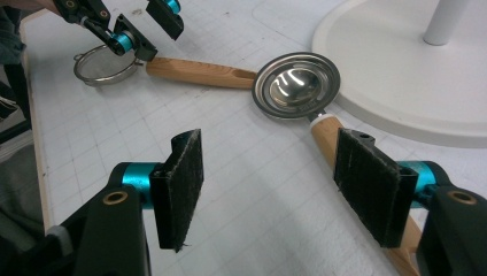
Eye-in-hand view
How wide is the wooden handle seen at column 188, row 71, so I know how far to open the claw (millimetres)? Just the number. 20
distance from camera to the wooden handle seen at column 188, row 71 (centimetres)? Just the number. 23.7
